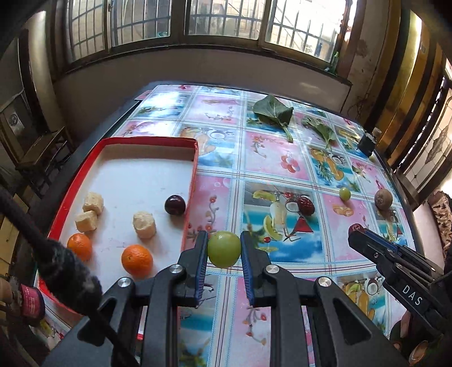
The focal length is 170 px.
<question>Which of the two, the glossy fruit-print cloth at (x=271, y=157) or the dark jar at (x=367, y=141), is further from the camera?</question>
<answer>dark jar</answer>
<question>Which of the two, the round green fruit at (x=223, y=248) or the dark plum at (x=175, y=205), is further from the camera?</question>
<answer>dark plum</answer>
<question>Looking at the dark plum at (x=175, y=205), how wide is it? Give it in inches. No need to be exact.</question>
<answer>1</answer>
